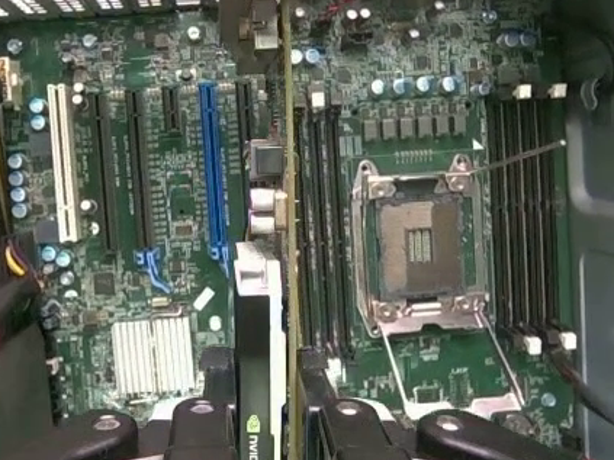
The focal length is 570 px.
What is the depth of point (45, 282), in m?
0.321
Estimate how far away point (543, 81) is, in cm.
32.6
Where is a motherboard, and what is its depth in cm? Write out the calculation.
Position in the image: (426, 84)
Edges: (12, 215), (563, 196)
Size in the image = sqrt((563 - 12)**2 + (215 - 196)**2) = 551 px
Actual size ~ 31.6 cm
Depth = focal length * actual size / size in the image = 570 * 31.6 / 551 = 32.7 cm
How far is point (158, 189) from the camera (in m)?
0.323
